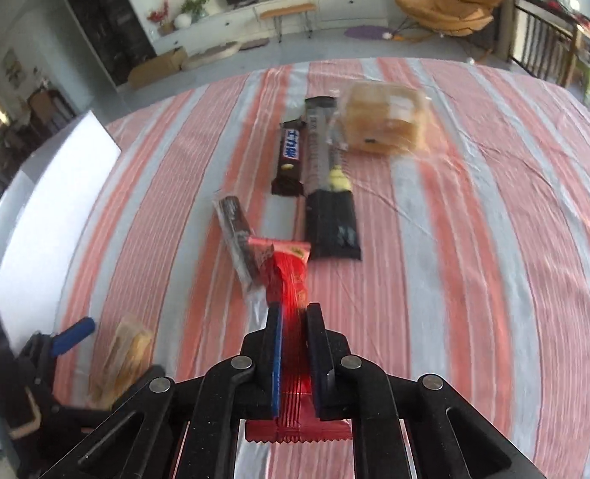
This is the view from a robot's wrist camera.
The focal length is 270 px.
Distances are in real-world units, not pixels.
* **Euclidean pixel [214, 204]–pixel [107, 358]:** 17.7 centimetres
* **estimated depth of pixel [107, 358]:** 16.4 centimetres
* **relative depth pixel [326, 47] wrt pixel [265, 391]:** 154.4 centimetres
